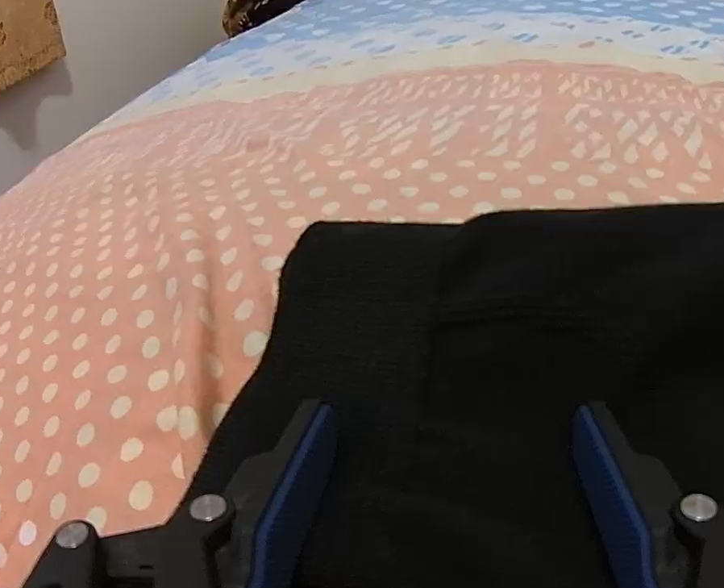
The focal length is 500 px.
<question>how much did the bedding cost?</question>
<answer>can't tell from the photo</answer>
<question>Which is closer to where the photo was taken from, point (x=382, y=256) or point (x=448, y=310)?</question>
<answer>point (x=448, y=310)</answer>
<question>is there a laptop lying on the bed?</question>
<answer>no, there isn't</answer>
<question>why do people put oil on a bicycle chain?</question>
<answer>oil cuts down friction and helps keep the chain from rusting.</answer>
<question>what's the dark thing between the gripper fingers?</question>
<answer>a piece of black fabric</answer>
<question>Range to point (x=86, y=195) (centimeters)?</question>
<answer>34</answer>
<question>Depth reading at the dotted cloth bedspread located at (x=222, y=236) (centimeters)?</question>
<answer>24</answer>
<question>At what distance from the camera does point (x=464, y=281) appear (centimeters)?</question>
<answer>17</answer>
